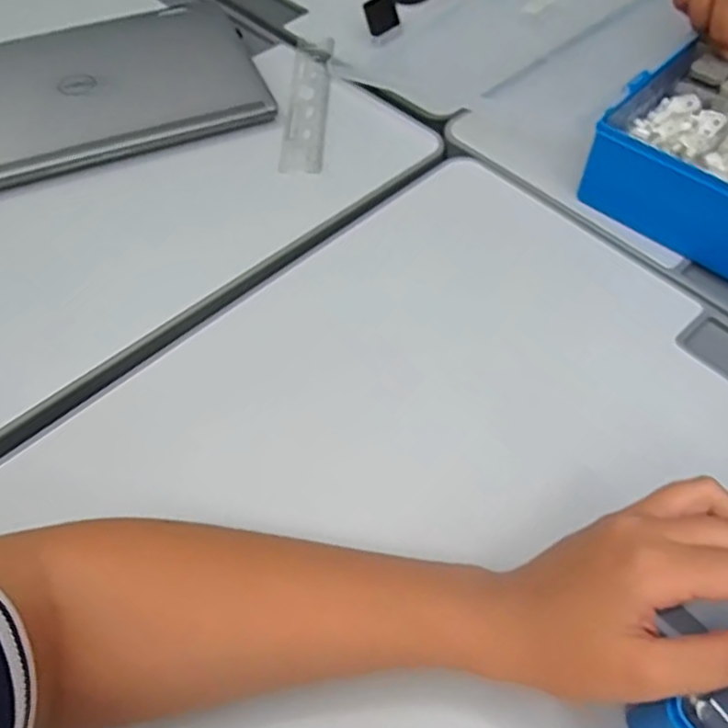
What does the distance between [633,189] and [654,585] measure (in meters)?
0.308

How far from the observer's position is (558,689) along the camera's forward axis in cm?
27.2

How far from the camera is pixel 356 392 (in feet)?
1.558

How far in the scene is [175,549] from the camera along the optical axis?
0.312 meters

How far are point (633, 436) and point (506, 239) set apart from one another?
164mm

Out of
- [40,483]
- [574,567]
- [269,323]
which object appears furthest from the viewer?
[269,323]

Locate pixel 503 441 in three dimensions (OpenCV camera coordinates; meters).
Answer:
(0.096, 0.054, 0.455)

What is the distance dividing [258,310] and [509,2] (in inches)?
16.57

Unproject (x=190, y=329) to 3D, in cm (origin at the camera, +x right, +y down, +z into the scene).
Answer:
(-11.8, -2.4, 44.9)

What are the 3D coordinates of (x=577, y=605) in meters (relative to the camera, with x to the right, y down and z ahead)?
(0.088, 0.099, 0.270)

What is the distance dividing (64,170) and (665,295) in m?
0.466

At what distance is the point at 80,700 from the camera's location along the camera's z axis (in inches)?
11.03

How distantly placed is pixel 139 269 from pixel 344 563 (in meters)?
0.415

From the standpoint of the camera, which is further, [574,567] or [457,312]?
[457,312]

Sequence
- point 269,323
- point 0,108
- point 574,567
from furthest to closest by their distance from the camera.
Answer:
point 0,108 > point 269,323 > point 574,567

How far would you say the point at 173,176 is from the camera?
0.557 metres

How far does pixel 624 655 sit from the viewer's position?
25.8 centimetres

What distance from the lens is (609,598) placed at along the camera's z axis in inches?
10.32

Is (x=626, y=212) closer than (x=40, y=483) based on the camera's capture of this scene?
No

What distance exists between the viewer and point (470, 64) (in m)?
0.597

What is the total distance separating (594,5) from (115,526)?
0.624 meters

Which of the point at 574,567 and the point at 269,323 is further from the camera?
the point at 269,323

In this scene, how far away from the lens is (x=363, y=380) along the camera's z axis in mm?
476
